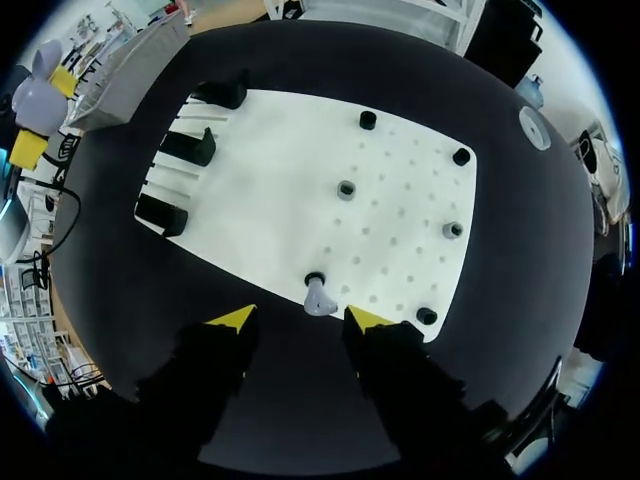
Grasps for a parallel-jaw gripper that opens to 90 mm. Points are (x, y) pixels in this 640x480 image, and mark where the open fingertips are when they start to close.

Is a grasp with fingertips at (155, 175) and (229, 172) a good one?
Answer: No

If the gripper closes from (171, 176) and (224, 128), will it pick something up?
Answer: Yes

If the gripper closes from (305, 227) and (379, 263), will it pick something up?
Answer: No

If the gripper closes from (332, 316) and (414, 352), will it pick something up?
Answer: No

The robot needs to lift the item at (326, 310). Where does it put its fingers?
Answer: [[293, 304], [344, 276]]

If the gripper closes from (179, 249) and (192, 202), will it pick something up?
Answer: Yes

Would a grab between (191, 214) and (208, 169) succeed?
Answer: No

